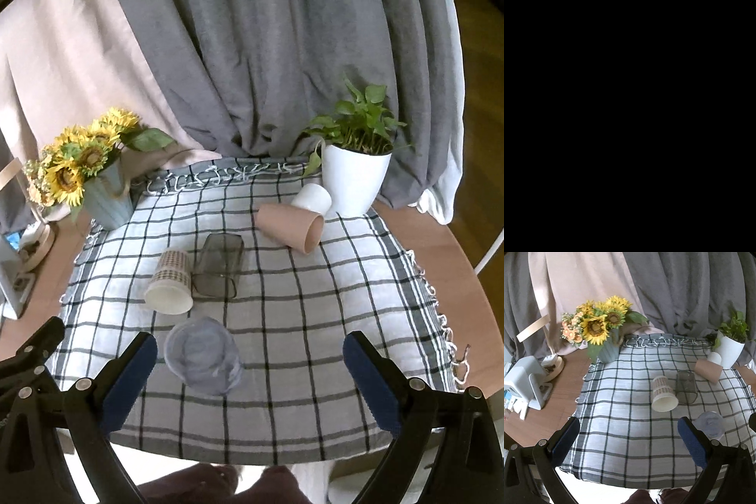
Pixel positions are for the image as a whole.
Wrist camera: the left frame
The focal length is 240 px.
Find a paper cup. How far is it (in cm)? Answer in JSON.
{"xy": [171, 283], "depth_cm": 32.0}
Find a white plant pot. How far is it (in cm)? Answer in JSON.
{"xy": [355, 183], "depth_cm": 39.3}
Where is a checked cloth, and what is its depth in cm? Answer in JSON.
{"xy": [304, 310], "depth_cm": 34.7}
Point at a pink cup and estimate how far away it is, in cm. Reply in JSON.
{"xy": [291, 229], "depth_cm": 38.1}
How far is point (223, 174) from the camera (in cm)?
57.3
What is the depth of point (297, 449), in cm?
22.6
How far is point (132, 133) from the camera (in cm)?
43.5
